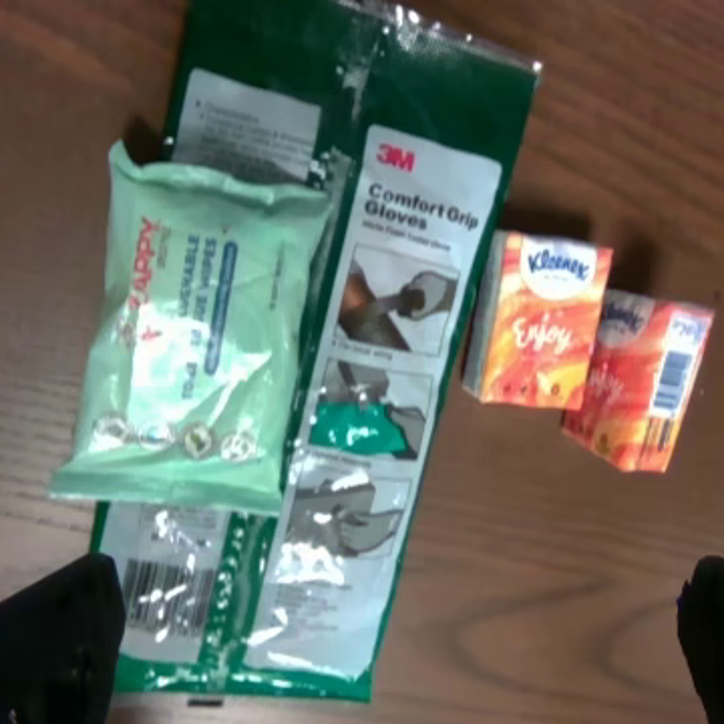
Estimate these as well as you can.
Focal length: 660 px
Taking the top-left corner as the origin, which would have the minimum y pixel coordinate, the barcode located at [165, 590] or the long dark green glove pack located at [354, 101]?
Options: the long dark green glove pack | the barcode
the long dark green glove pack
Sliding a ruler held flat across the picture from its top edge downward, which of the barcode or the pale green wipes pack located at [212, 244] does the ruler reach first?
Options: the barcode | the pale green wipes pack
the pale green wipes pack
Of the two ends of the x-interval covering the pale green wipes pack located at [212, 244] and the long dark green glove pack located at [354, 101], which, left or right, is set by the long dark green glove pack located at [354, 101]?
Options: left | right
right
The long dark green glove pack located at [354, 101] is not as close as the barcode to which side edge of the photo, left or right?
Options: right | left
left
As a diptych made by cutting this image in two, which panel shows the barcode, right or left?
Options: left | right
left
